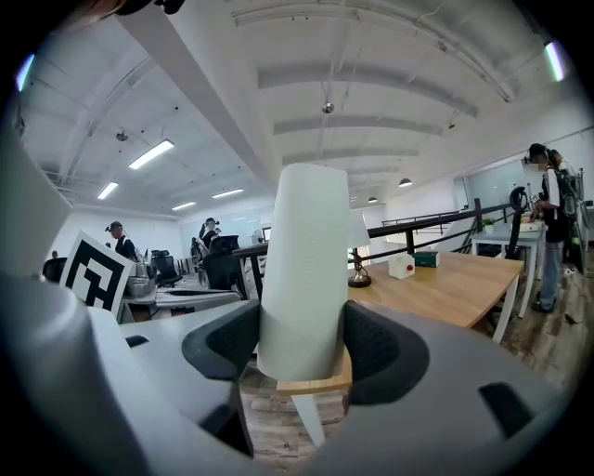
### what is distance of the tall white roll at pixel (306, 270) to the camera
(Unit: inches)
3.4 in

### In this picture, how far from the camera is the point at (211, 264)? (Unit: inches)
47.5 in

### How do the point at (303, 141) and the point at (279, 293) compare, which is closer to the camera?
The point at (279, 293)

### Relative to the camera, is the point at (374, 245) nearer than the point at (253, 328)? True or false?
False

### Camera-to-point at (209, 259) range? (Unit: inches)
46.7 in

